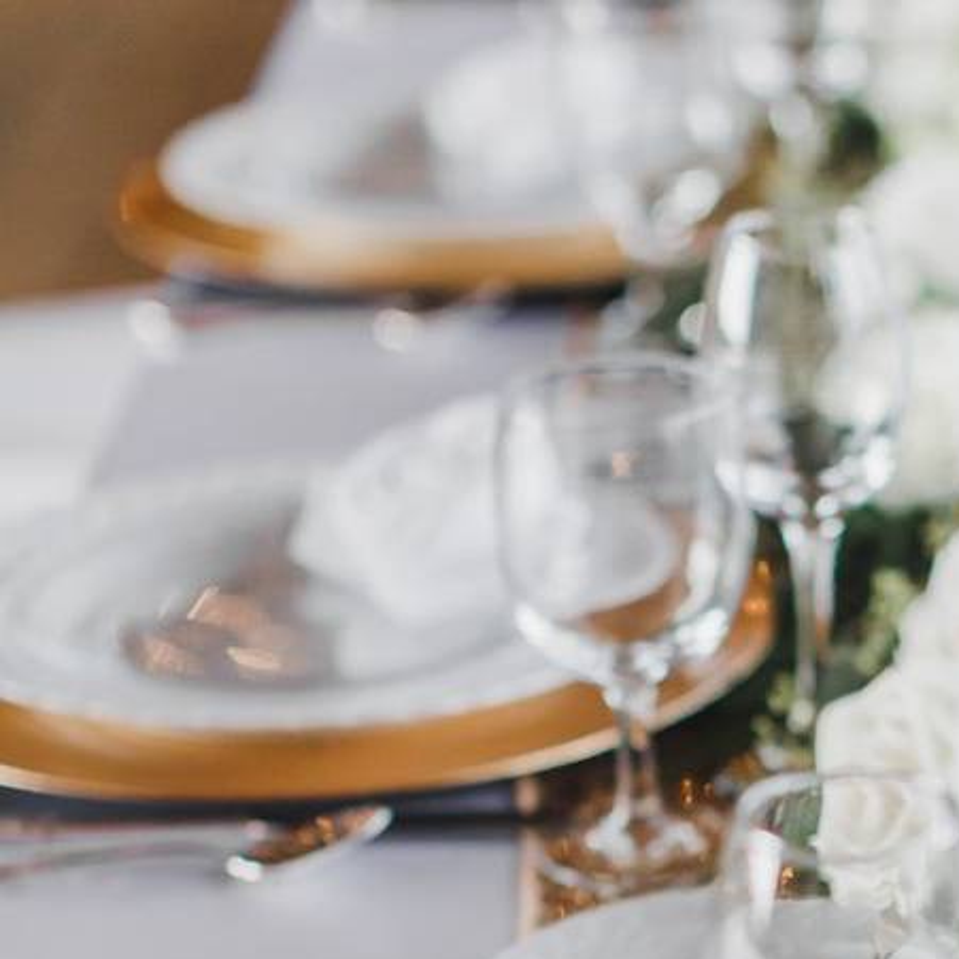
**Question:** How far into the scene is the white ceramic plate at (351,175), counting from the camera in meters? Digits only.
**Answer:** 2.12

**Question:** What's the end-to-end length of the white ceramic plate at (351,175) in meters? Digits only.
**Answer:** 0.24

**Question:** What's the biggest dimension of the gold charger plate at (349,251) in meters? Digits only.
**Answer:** 0.27

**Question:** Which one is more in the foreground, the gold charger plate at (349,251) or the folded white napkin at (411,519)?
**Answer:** folded white napkin

